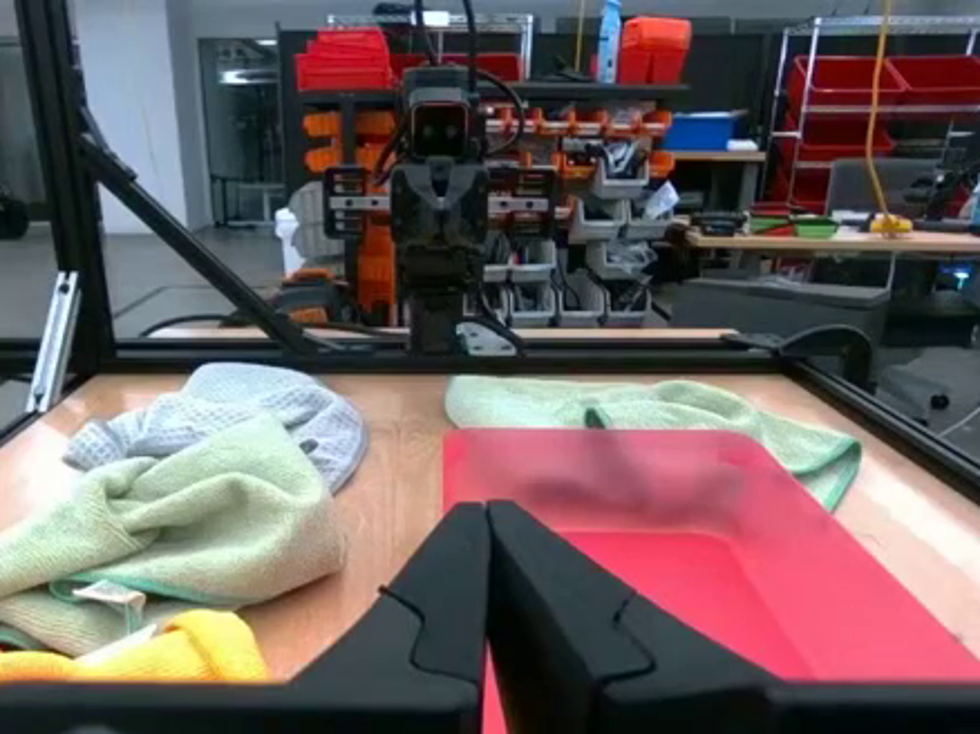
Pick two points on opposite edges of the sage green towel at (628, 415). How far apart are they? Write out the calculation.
Physical span ~ 32.5 cm
Endpoints: (457, 377), (857, 467)
Apparent span = sqrt((857 - 457)**2 + (467 - 377)**2) = 410 px
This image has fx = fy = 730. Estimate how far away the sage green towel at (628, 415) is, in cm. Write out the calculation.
Depth = focal length * physical span / apparent span = 730 * 32.5 / 410 = 57.9 cm
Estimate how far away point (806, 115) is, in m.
4.328
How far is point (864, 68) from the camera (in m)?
4.302
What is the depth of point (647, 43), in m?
2.204
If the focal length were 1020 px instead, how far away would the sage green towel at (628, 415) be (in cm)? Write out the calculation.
Depth = focal length * physical span / apparent span = 1020 * 32.5 / 410 = 80.9 cm
